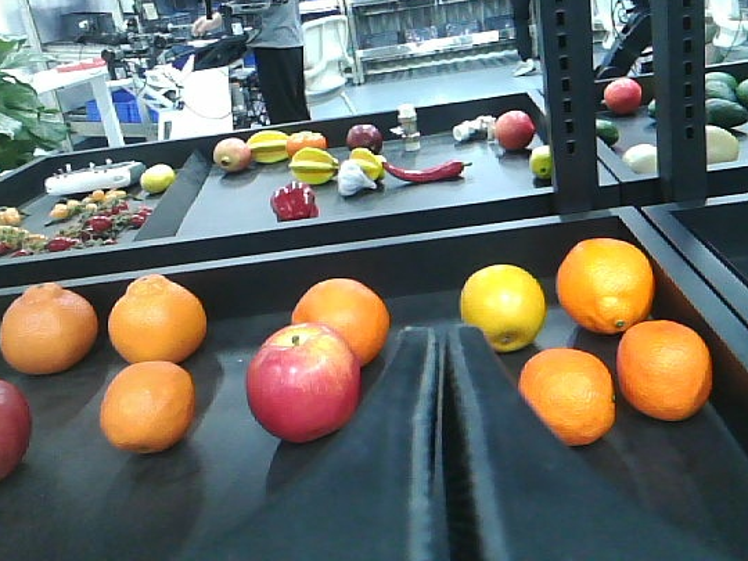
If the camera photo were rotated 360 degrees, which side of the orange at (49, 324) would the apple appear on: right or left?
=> right
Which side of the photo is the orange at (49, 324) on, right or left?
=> left
